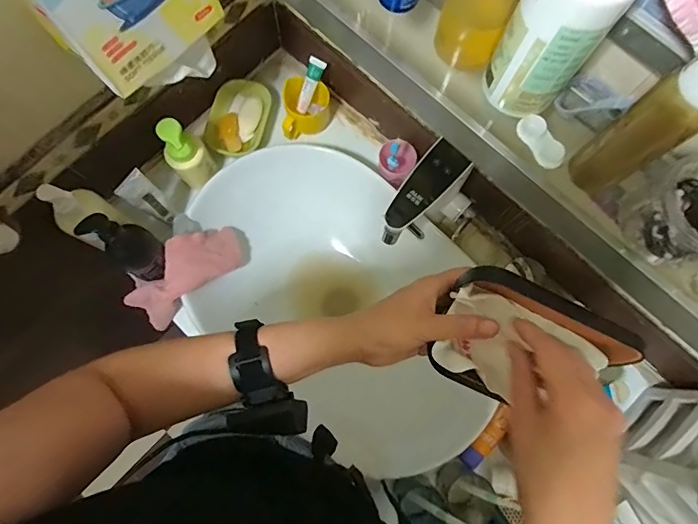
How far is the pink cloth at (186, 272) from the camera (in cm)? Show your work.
Opposite edges: (137, 308), (236, 228)
True span ≈ 21.4 cm
Span in the image = √((236 − 137)² + (308 − 228)²) = 127 px
Focal length ≈ 450 px
Distance = focal length × true span / span in the image = 450 × 21.4 / 127 = 75.8 cm
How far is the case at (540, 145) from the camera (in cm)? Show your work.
Opposite edges: (523, 117), (559, 166)
True span ≈ 5.7 cm
Span in the image = √((559 − 523)² + (166 − 117)²) = 61 px
Distance = focal length × true span / span in the image = 450 × 5.7 / 61 = 42.0 cm
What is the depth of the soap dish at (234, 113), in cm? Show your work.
Opposite edges: (250, 80), (227, 156)
True span ≈ 14.4 cm
Span in the image = √((250 − 227)² + (156 − 80)²) = 79 px
Distance = focal length × true span / span in the image = 450 × 14.4 / 79 = 82.0 cm
